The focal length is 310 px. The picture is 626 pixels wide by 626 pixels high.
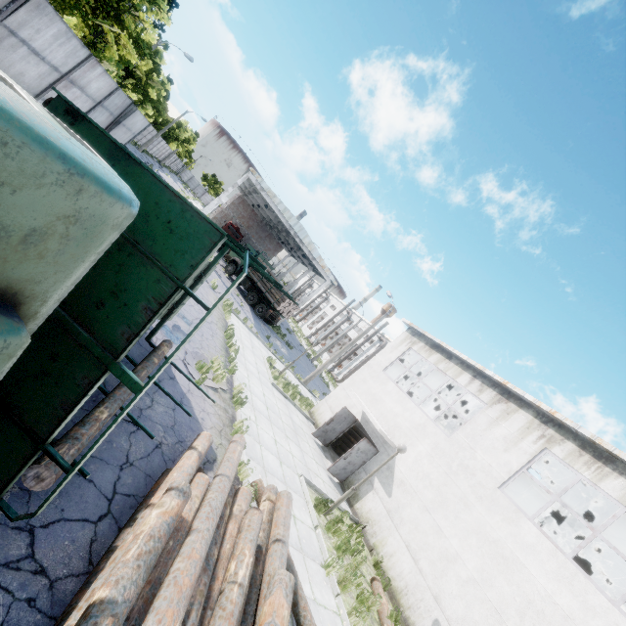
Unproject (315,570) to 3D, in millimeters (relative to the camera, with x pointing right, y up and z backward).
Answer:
(58, -6140, -7457)

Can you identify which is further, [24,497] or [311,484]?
[311,484]

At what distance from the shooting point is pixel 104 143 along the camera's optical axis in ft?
10.3

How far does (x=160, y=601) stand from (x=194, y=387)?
19.9 feet

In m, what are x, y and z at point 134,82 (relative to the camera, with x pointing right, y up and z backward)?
(-20.32, 26.22, -35.62)

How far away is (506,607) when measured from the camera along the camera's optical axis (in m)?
8.27

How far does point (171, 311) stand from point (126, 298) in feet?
18.6

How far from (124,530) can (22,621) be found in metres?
1.14

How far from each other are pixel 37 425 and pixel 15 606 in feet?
5.33

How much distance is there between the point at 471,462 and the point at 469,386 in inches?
131

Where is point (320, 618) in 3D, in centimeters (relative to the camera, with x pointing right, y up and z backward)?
(15, -616, -631)

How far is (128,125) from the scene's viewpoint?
1414 centimetres

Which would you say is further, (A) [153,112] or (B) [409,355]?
(A) [153,112]

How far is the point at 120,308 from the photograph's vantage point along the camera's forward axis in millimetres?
3012

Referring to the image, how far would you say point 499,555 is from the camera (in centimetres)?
910

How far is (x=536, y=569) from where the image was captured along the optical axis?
27.7ft

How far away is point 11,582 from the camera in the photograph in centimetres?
295

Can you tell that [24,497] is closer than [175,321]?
Yes

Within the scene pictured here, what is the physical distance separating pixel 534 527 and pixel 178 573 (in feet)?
33.9

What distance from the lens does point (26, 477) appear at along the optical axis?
334 cm

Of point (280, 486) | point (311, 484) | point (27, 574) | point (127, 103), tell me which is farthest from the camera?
point (127, 103)

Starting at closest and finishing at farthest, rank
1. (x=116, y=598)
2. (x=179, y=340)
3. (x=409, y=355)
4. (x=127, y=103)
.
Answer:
(x=116, y=598)
(x=179, y=340)
(x=127, y=103)
(x=409, y=355)

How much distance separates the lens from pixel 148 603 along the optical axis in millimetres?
3096
